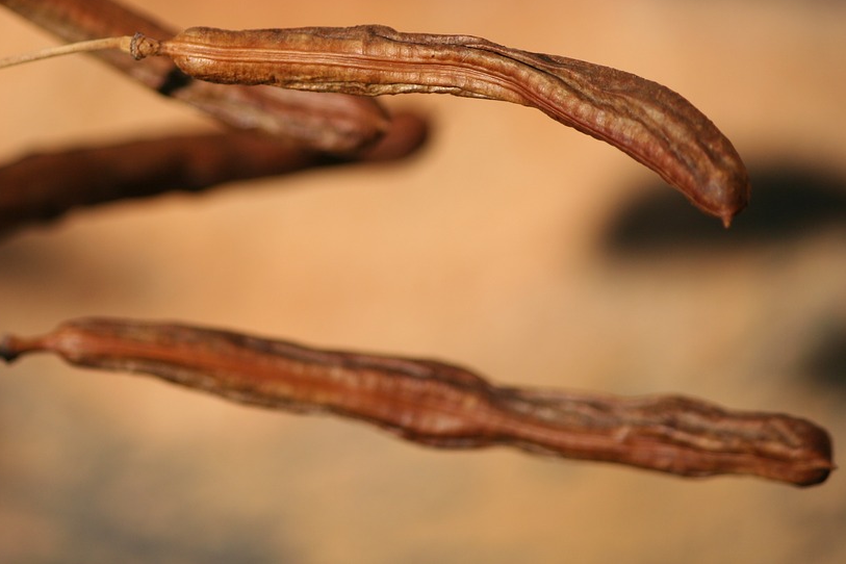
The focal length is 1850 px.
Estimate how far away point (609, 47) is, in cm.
31.9
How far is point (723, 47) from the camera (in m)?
0.318
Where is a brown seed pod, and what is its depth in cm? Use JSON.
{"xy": [452, 404], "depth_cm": 23.4}
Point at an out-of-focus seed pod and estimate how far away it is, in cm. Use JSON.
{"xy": [101, 13], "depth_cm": 23.0}
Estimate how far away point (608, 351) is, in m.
0.326
